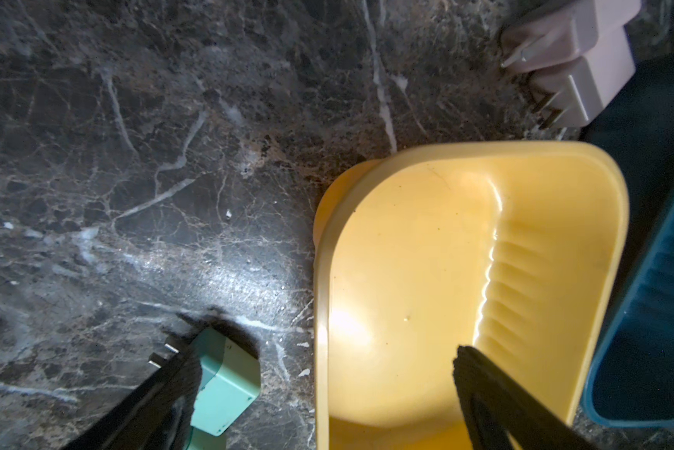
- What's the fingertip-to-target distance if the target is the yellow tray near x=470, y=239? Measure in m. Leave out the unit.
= 0.146
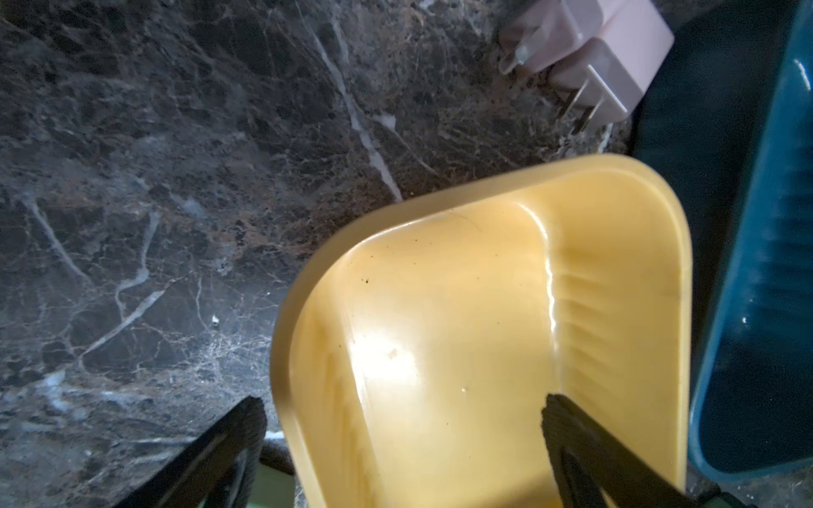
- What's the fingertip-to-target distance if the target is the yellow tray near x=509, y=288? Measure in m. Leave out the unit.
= 0.103
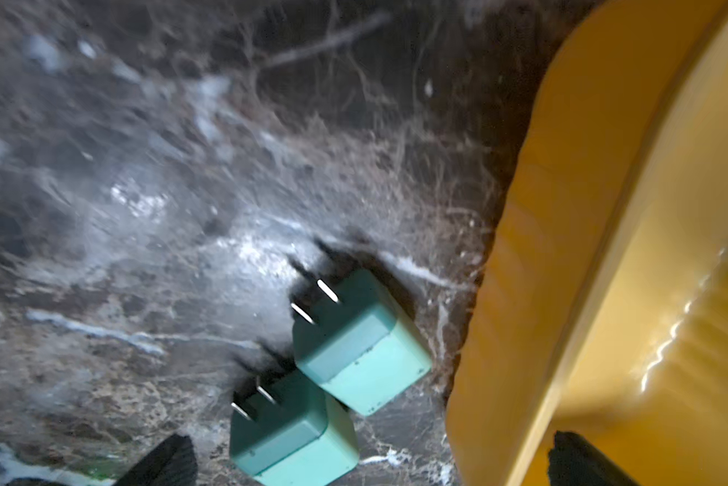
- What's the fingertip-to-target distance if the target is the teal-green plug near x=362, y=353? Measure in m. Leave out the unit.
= 0.047
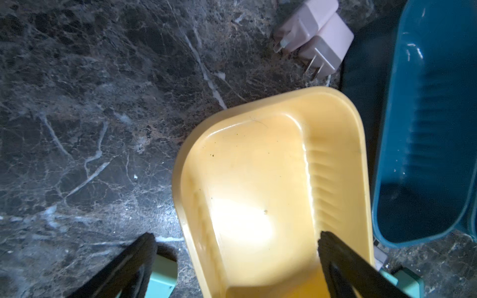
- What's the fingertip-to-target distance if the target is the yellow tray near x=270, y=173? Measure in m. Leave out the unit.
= 0.111
